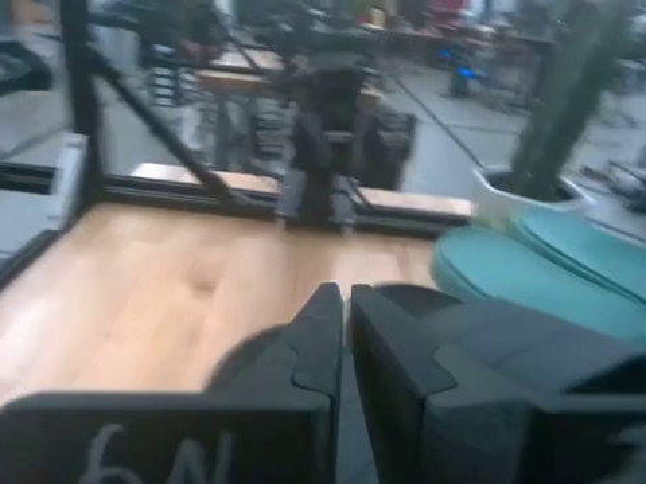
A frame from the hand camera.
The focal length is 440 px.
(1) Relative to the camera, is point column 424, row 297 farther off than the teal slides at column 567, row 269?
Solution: no
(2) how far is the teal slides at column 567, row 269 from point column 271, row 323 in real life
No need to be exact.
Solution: around 30 centimetres
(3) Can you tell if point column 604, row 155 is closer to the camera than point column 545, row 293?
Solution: no
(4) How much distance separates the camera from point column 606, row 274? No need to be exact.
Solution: around 31 centimetres
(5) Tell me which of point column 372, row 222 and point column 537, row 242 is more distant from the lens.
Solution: point column 372, row 222
